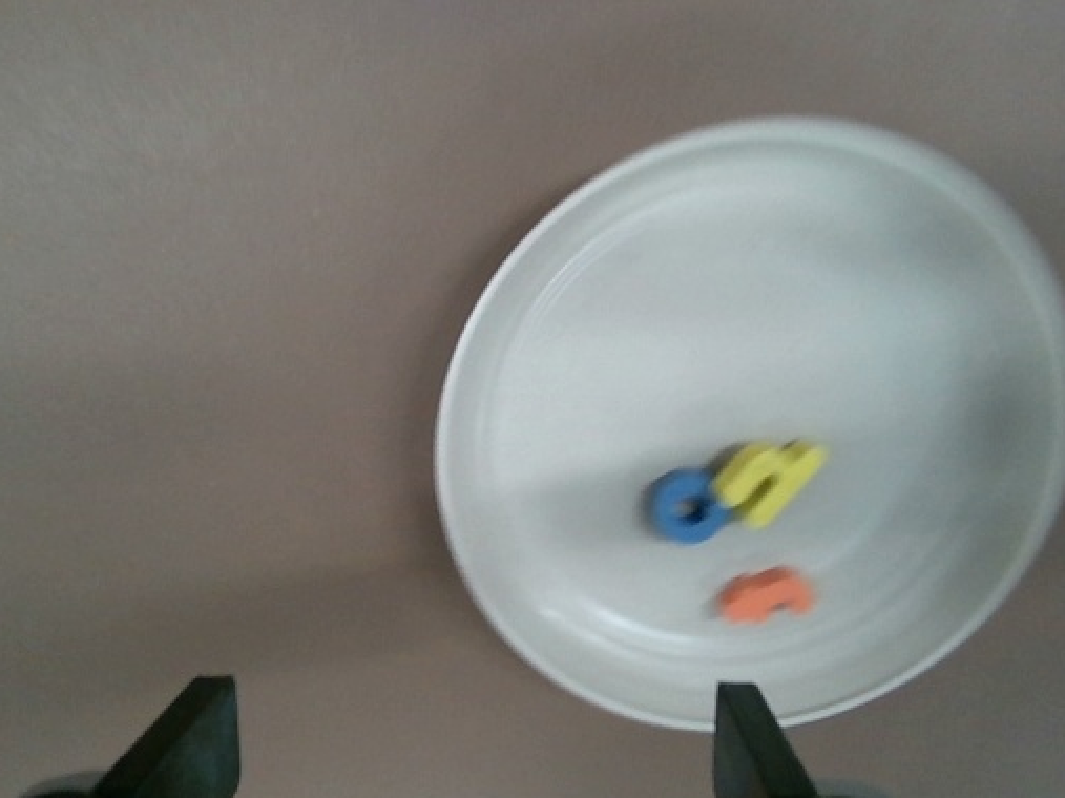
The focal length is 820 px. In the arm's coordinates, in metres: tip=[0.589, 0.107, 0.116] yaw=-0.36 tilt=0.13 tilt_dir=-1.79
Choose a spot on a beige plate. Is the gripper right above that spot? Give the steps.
Beige plate: pixel (805, 276)
Going straight down, the gripper lands at: (494, 511)
Gap right in the image ≈ 0.101 m
Gap up in the image ≈ 0.073 m
Image right, in the arm's axes = (cos(yaw), sin(yaw)) = (cos(-0.36), sin(-0.36)) = (0.936, -0.352)
Image up, in the arm's axes = (-sin(yaw), cos(yaw)) = (0.352, 0.936)
Move = gap right · image right + gap up · image up = 0.101 · (0.936, -0.352) + 0.073 · (0.352, 0.936) = (0.120, 0.033) m
Target = tip + move = (0.589, 0.107) + (0.120, 0.033) = (0.709, 0.140) m
Distance to move = √(0.120² + 0.033²) = 0.124 m
Lined up (within 0.02 m)? 0.124 ≥ 0.02, so no
